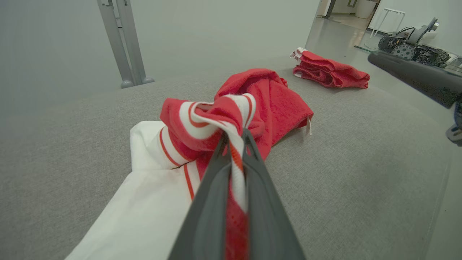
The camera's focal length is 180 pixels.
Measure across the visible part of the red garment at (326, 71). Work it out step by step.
True size ≈ 18.4 cm
Opposite edges: (298, 61), (367, 87)
Size in pixels = √((367 - 298)² + (87 - 61)²) = 74 px
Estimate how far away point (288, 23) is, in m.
0.88
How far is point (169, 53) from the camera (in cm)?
63.1
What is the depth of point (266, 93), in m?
0.26
